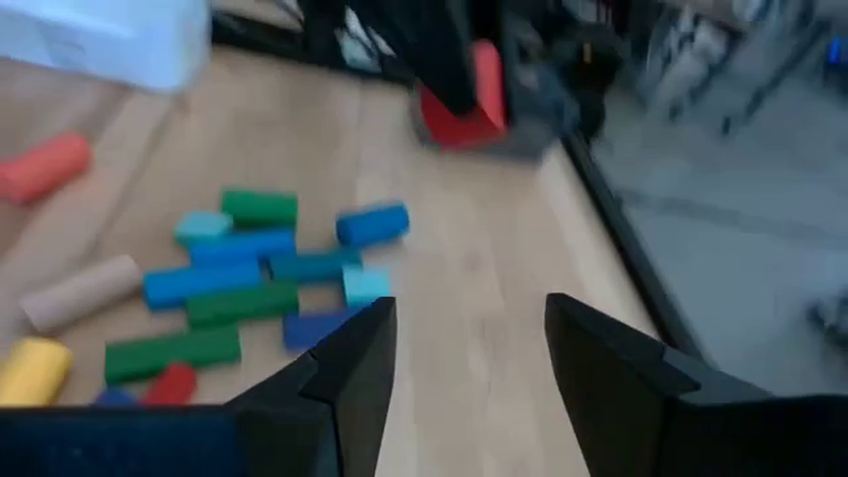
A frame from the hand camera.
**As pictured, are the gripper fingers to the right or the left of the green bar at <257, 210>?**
right

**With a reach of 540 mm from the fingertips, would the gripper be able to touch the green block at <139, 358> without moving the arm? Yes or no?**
Yes.

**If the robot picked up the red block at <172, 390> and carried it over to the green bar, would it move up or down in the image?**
up

